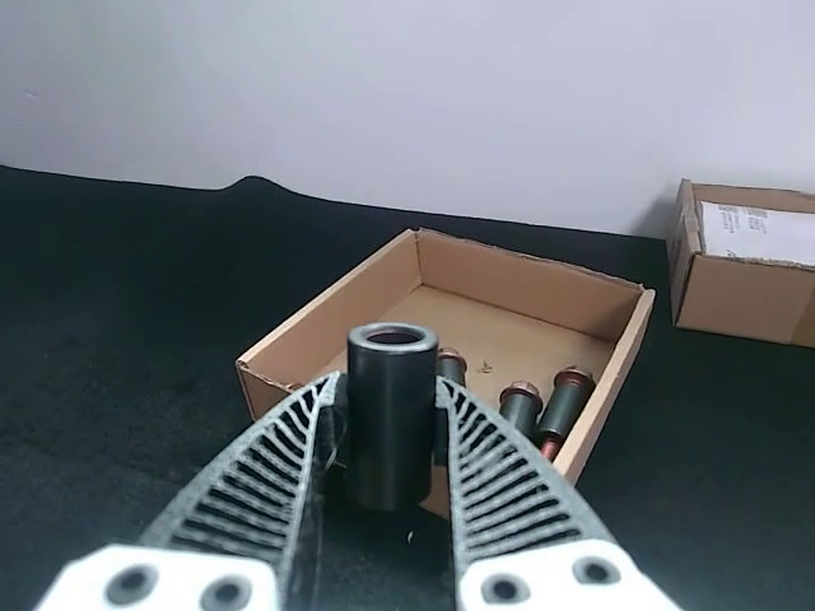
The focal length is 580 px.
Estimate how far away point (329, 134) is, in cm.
47.4
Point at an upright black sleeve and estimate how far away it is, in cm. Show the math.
Location: (391, 415)
Edge pixels: (350, 416), (435, 417)
Size in pixels = sqrt((435 - 350)^2 + (417 - 416)^2) = 85 px
Physical size ≈ 1.8 cm
Depth = focal length * physical size / size in pixels = 580 * 1.8 / 85 = 12.3 cm
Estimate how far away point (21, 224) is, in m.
0.496
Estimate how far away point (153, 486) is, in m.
0.265
